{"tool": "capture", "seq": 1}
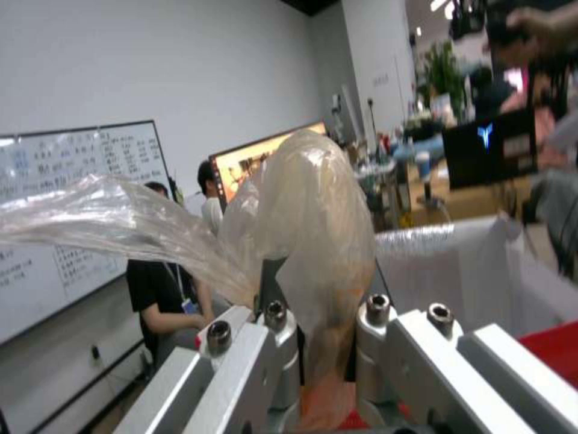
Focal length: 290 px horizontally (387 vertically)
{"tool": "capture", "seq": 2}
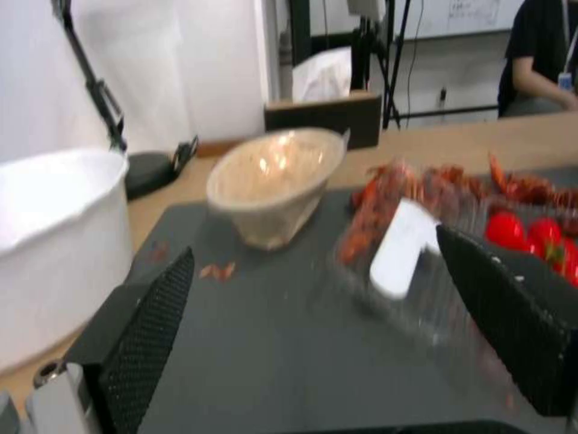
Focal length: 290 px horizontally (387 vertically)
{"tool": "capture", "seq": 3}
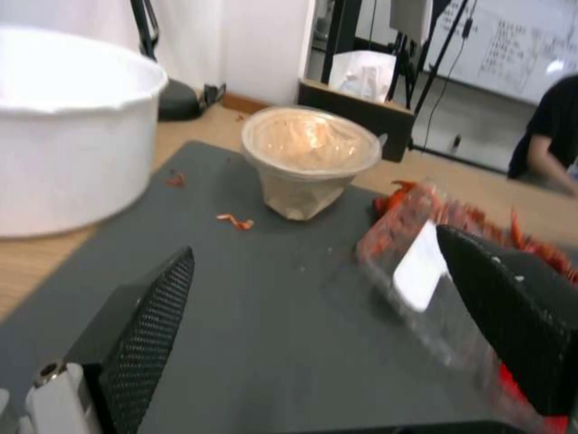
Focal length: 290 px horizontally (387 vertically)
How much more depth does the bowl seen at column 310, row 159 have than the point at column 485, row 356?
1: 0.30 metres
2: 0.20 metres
2
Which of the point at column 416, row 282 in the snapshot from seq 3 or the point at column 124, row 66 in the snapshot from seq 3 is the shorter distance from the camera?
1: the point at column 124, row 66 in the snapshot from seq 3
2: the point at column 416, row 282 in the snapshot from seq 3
2
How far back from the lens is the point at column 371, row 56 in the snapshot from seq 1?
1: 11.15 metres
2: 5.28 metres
2
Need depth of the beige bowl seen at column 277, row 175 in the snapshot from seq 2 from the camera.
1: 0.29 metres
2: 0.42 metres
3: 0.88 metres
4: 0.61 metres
2
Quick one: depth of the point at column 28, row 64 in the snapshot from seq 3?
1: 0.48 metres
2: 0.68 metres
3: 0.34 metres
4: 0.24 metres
3
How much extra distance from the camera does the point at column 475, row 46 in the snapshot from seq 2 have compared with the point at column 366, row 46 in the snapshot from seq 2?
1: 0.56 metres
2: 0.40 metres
2
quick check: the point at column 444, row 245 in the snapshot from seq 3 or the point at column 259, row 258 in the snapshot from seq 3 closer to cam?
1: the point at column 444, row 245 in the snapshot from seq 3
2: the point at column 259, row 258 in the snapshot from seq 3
1
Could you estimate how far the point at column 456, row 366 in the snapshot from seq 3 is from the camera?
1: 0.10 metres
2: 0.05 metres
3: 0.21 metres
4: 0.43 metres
3
